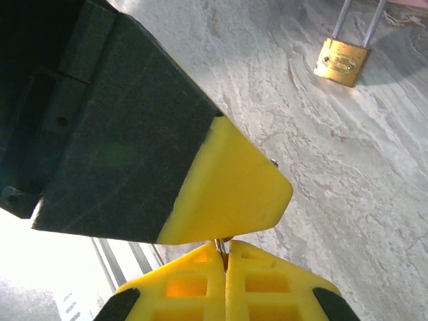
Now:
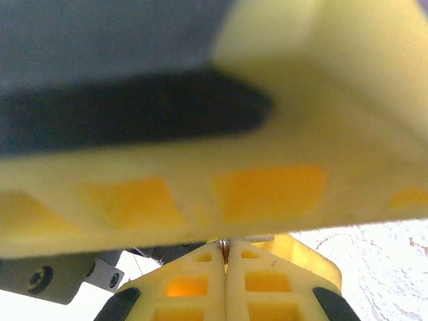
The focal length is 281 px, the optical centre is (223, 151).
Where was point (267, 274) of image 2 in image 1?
moved
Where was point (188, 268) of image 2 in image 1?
moved
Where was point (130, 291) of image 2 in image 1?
on the gripper
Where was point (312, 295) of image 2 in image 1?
on the gripper
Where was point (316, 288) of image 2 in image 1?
on the gripper
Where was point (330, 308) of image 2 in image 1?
on the gripper
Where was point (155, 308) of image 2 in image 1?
on the gripper
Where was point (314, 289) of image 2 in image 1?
on the gripper
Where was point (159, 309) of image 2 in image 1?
on the gripper
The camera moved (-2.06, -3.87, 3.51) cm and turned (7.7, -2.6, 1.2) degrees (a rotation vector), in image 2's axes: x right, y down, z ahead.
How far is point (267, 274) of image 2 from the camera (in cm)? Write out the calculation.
In image 1: it moved, so can't triangulate
Estimated depth ≈ 7.2 cm
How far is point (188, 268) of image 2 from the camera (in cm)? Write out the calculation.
In image 1: it moved, so can't triangulate
Estimated depth ≈ 7.3 cm
